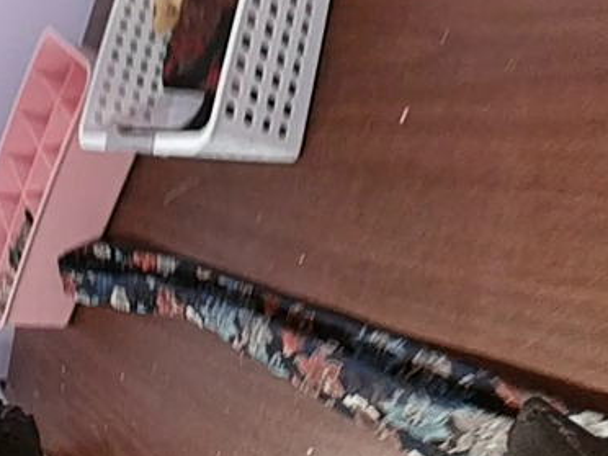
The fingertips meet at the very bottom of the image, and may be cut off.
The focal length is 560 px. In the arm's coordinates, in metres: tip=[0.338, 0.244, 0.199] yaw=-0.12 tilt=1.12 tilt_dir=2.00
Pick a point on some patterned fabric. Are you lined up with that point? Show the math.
Patterned fabric: pixel (445, 411)
Where the gripper would land, going straight down: (577, 389)
Error right in the image ≈ -0.060 m
Error up in the image ≈ -0.001 m
Image right, in the arm's axes = (cos(yaw), sin(yaw)) = (cos(-0.12), sin(-0.12)) = (0.993, -0.120)
Image up, in the arm's axes = (-sin(yaw), cos(yaw)) = (0.120, 0.993)
Move = error right · image right + error up · image up = -0.060 · (0.993, -0.120) + (-0.001) · (0.120, 0.993) = (-0.060, 0.006) m
Target = tip + move = (0.338, 0.244) + (-0.060, 0.006) = (0.278, 0.250) m
Length of the move = √((-0.060)² + 0.006²) = 0.060 m
Lined up (within 0.02 m)? 0.060 ≥ 0.02, so no
